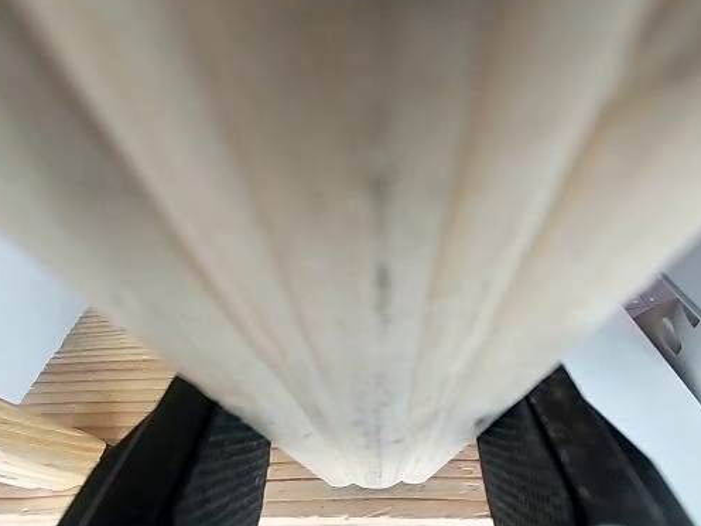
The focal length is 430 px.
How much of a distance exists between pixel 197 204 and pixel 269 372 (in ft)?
0.089

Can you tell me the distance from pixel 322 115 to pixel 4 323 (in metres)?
0.358

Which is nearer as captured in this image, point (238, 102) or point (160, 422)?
point (238, 102)

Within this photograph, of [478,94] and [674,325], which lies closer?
[478,94]

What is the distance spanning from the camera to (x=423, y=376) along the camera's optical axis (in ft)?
0.191

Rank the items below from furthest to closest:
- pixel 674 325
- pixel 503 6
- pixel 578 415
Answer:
pixel 674 325 > pixel 578 415 > pixel 503 6

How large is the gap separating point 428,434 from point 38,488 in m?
0.163

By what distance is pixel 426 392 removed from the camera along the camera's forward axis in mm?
60

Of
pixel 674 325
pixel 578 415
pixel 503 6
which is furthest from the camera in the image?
pixel 674 325

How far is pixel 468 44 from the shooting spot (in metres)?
0.034

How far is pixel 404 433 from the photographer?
6.8 cm

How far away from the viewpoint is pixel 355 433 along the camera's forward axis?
68 millimetres

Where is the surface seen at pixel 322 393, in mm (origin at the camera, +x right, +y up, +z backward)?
(-4, -19, -61)

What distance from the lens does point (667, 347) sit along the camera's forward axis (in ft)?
0.735

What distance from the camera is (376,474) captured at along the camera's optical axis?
0.084 m

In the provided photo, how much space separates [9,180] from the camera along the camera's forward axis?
42mm

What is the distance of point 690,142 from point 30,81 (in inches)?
2.20

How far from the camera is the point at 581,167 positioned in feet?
0.129

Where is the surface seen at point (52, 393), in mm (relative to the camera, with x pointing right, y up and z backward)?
(-134, -59, -192)

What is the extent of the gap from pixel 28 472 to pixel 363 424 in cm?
14.5

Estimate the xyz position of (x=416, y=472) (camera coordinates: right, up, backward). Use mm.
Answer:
(14, -44, -86)
